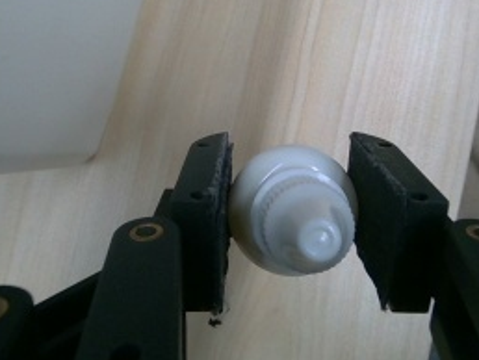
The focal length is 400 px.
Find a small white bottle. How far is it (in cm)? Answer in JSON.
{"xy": [294, 205], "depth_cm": 8.2}
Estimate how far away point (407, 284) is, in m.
0.08
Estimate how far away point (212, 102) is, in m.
0.18
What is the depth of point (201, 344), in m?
0.18
